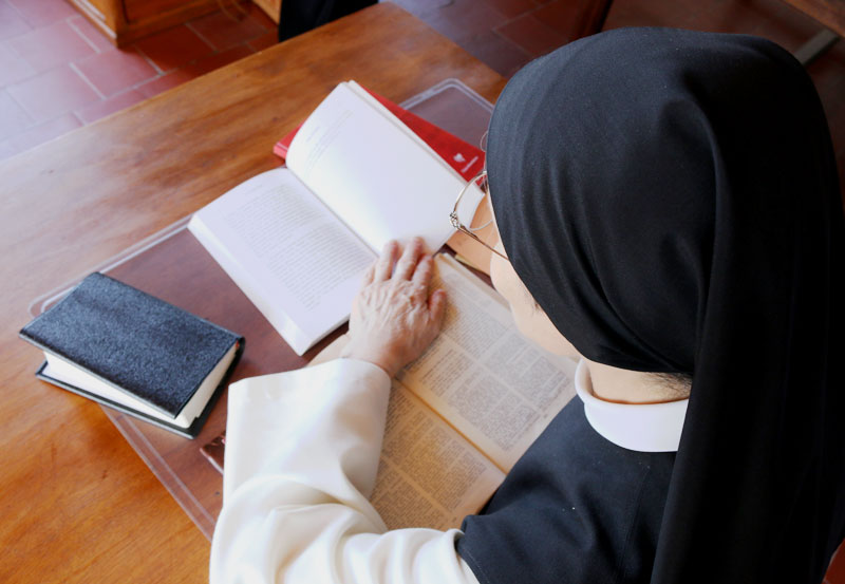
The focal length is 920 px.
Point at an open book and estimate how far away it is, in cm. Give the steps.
Location: (330, 214)
Opposite edges: (241, 288), (418, 138)
Size in the image = sqrt((418 - 241)**2 + (288 - 138)**2) = 232 px
True size ~ 23.6 cm
Depth = focal length * true size / size in the image = 920 * 23.6 / 232 = 93.6 cm
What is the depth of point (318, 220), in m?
0.934
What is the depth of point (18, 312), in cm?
84.3
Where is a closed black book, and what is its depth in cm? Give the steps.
Location: (134, 354)
Opposite edges: (33, 320), (223, 383)
Size in the image = sqrt((223 - 33)**2 + (383 - 320)**2) = 200 px
True size ~ 17.2 cm
Depth = focal length * true size / size in the image = 920 * 17.2 / 200 = 79.1 cm
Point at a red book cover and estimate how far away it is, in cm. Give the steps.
Location: (429, 134)
Opposite edges: (298, 126), (482, 151)
Size in the image = sqrt((482 - 298)**2 + (151 - 126)**2) = 186 px
True size ~ 20.1 cm
Depth = focal length * true size / size in the image = 920 * 20.1 / 186 = 99.4 cm
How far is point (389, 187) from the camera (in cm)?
94.2
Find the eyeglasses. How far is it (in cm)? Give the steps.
Location: (461, 225)
Opposite edges: (470, 181), (476, 241)
Size in the image = sqrt((476 - 470)**2 + (241 - 181)**2) = 60 px
True size ~ 5.1 cm
Depth = focal length * true size / size in the image = 920 * 5.1 / 60 = 78.2 cm
